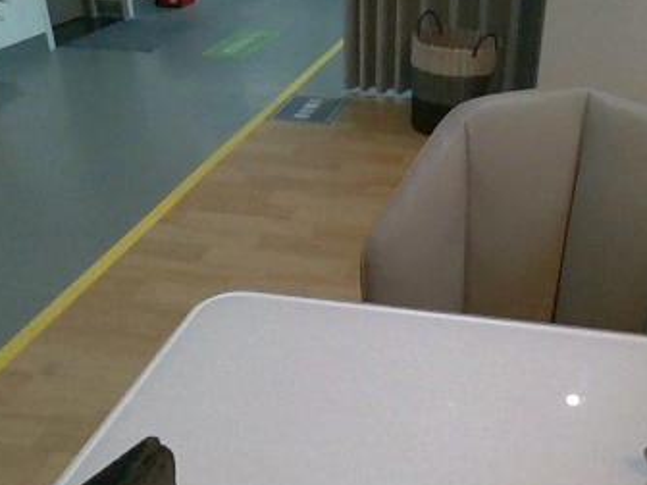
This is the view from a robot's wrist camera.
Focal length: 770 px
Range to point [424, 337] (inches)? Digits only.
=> 30.8
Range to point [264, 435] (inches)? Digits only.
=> 25.3
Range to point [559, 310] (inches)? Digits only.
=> 35.1
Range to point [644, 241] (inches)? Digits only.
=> 32.4
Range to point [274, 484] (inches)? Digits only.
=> 23.2
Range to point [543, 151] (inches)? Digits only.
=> 32.8
